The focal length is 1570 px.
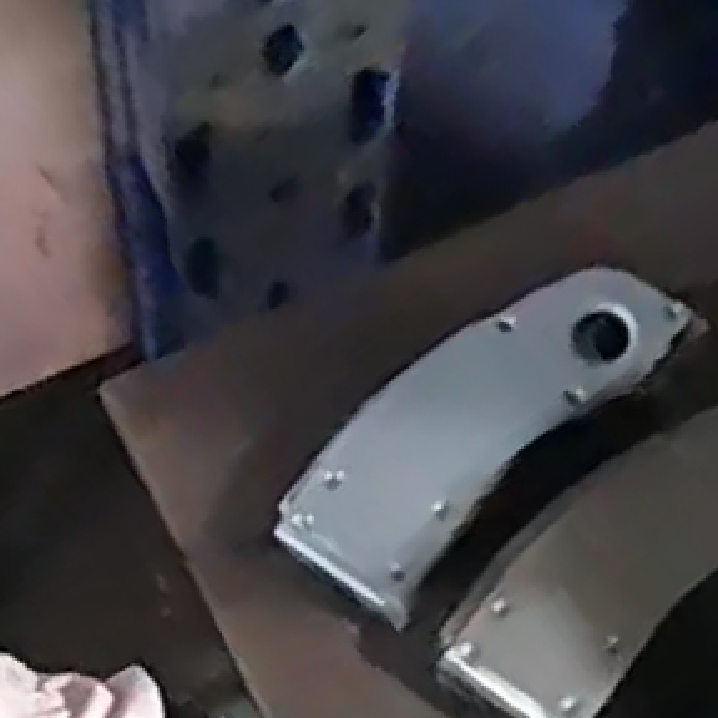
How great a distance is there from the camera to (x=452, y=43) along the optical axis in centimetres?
111.8

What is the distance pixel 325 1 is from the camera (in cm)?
81.8

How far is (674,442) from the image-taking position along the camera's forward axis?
25.63 inches

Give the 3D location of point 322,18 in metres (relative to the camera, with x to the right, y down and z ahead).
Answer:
(-0.019, -0.173, 0.827)

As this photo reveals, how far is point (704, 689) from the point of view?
62.2cm

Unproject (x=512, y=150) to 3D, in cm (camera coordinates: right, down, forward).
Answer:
(11.8, -15.9, 124.6)

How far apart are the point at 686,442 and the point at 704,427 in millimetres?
11

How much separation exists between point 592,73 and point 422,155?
0.139 meters

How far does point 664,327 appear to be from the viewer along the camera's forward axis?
0.642 meters

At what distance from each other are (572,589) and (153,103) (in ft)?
1.353

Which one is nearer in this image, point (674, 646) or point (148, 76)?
point (674, 646)

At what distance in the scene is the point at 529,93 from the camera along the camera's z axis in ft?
3.902

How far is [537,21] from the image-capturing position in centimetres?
112.9

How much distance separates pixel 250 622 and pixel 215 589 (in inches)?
0.83

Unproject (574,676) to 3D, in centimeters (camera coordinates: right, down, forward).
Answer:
(8.5, 12.5, 61.5)

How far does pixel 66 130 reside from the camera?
43.42 inches

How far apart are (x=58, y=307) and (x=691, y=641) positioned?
29.39 inches

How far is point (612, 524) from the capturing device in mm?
634

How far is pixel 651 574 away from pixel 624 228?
8.59 inches
